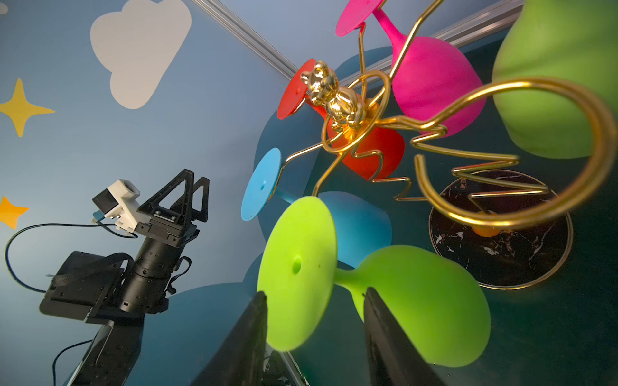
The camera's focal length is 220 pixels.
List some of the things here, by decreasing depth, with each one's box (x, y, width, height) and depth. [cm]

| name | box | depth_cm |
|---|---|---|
| pink silicone wine glass | [336, 0, 149, 136] | 22.4 |
| green silicone wine glass | [257, 197, 233, 170] | 15.0 |

